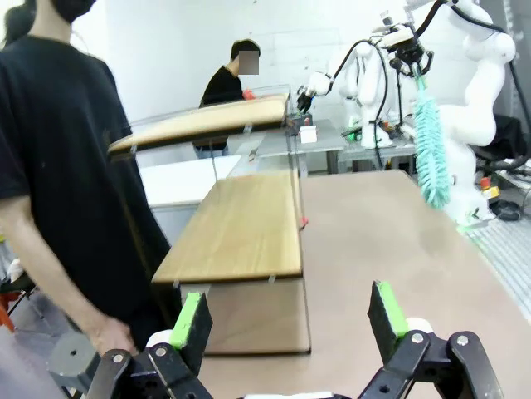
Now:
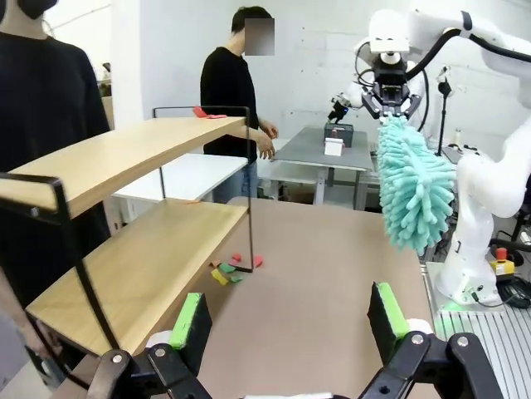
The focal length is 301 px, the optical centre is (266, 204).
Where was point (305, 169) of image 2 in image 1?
[284, 160]
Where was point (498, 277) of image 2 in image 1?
[488, 200]
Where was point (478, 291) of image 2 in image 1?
[476, 212]
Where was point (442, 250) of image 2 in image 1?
hidden
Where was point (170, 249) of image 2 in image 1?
[261, 204]
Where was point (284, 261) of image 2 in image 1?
[326, 216]
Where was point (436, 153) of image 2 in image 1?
[398, 123]
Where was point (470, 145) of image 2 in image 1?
hidden
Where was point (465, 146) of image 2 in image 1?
hidden
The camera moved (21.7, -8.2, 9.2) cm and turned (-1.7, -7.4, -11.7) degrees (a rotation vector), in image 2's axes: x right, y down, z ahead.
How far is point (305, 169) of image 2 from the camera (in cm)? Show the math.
In image 1: (284, 160)
Lens distortion: small
Corrected for the turn = (284, 160) rotated by (1.7, 7.4, 11.7) degrees = (333, 159)
Parallax in x = 333 − 305 = 28 px
Pixels from centre = 333 − 266 = 67 px
Depth = (focal length × move right − pixels from centre × move ahead) / parallax = (301 × 21.7 − 67 × 9.2) / 28 = (6531.7 − 616.4) / 28 = 5915.3 / 28 = 211.3 cm
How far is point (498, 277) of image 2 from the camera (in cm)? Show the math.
In image 1: (488, 200)
Lens distortion: too large to triangulate
Depth by eye ≈ 72.3 cm
